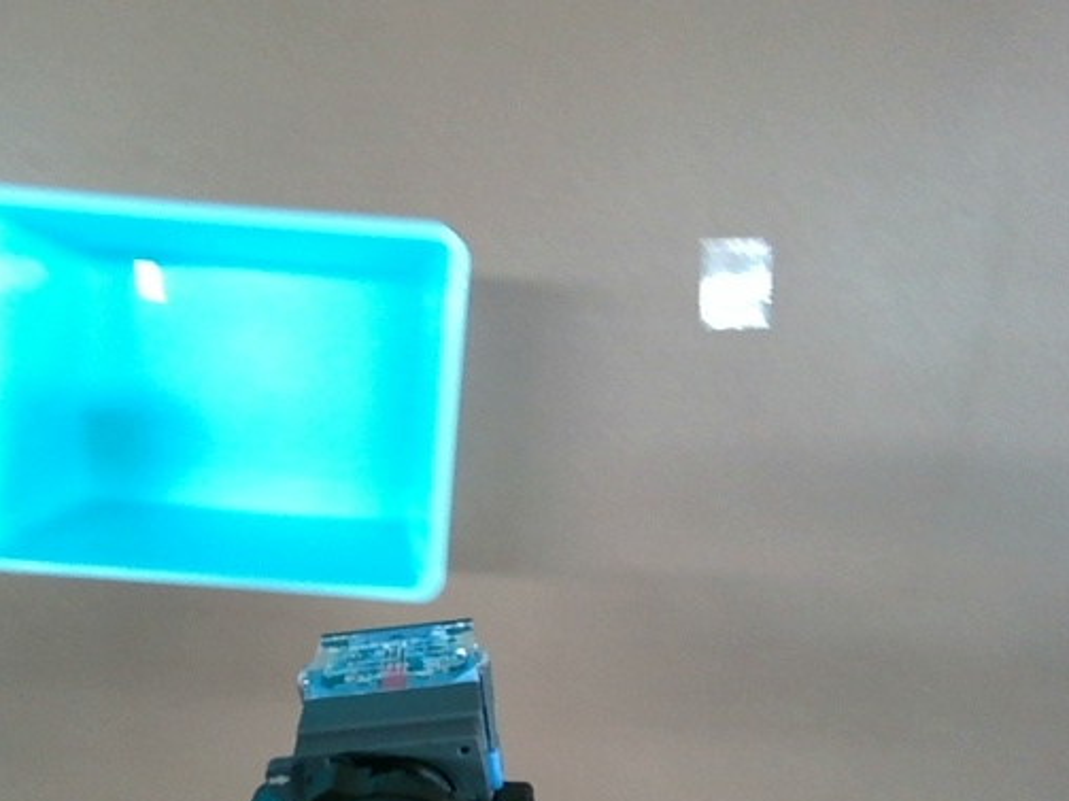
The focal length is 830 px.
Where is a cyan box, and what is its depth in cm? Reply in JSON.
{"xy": [207, 394], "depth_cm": 30.6}
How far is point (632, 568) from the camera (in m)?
0.320
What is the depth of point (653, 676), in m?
0.329
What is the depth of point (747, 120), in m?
0.290
